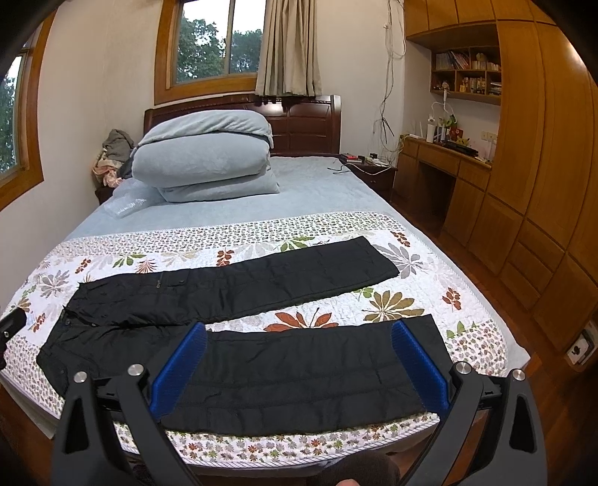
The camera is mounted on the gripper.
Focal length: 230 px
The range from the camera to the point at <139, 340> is 37 centimetres.
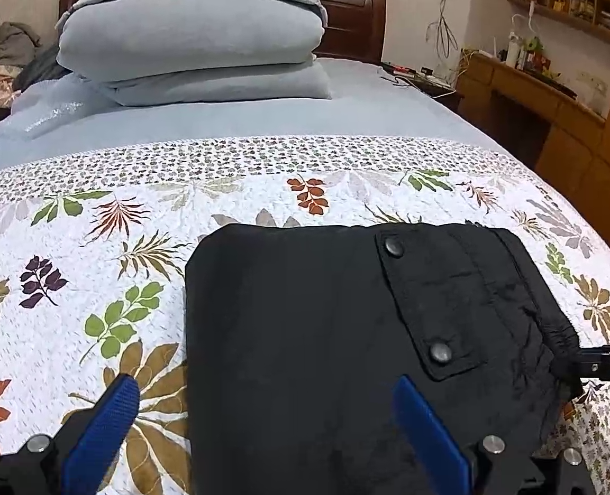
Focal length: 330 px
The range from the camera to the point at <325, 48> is 159 centimetres.
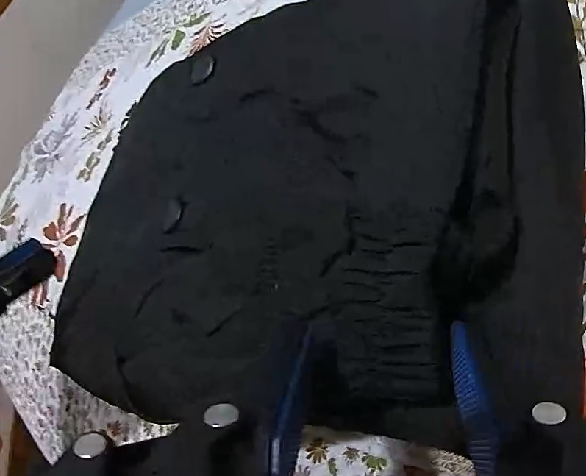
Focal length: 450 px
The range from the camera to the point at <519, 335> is 10 centimetres.
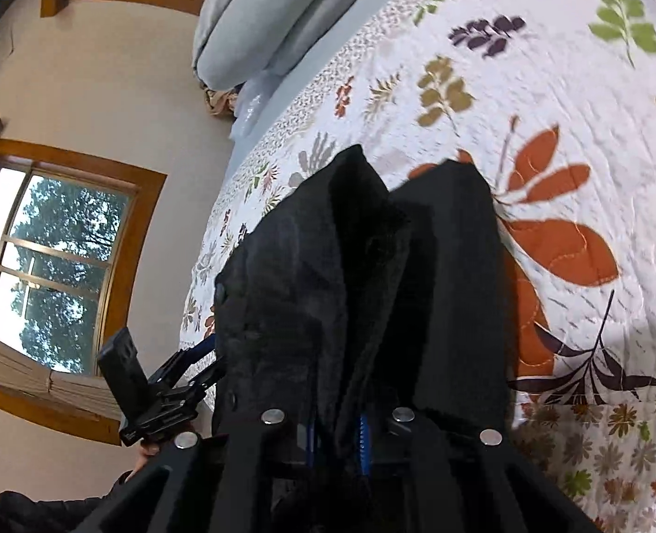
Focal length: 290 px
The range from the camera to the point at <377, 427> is 7 centimetres.
